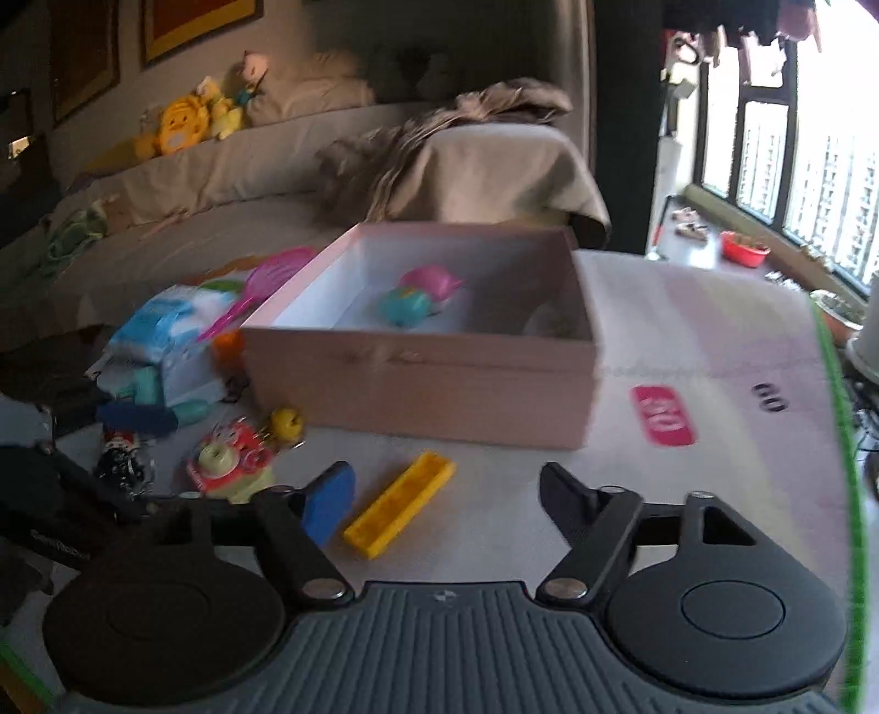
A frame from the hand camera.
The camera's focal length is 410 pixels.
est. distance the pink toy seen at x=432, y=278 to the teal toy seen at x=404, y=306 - 3.7 cm
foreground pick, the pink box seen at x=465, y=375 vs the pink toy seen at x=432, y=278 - the pink box
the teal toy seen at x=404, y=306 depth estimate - 31.4 cm
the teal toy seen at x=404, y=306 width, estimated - 3.6 cm
